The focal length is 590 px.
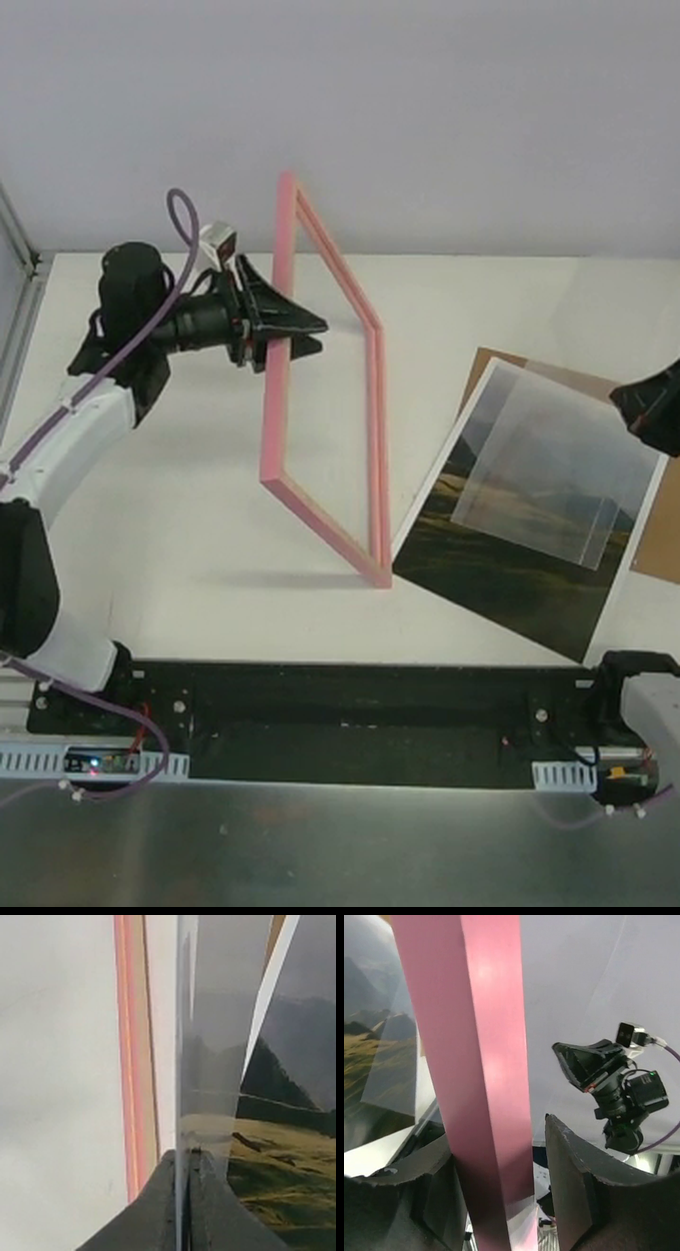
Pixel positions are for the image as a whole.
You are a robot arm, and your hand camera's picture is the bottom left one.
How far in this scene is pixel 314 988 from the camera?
0.469 m

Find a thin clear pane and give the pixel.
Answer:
(189,993)

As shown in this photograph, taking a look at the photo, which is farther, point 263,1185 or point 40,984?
point 40,984

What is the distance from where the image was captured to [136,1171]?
0.535 metres

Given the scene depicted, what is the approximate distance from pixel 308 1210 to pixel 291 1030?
14.3cm

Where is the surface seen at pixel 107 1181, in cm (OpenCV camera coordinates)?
(-5.6, 9.2, 55.3)

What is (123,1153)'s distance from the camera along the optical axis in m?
0.548

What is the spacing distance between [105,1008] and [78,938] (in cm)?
9.4

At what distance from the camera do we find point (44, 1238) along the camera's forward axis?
584 millimetres

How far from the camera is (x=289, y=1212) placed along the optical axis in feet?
1.470

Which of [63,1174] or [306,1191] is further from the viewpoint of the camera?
[63,1174]

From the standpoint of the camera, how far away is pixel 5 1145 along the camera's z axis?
25.17 inches

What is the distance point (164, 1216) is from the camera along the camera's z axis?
0.099 metres

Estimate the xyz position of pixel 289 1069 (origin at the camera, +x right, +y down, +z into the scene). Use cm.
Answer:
(9.7, -1.1, 46.9)

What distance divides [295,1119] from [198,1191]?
358 millimetres

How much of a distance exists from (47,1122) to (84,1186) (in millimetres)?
83

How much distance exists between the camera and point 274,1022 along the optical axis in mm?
484
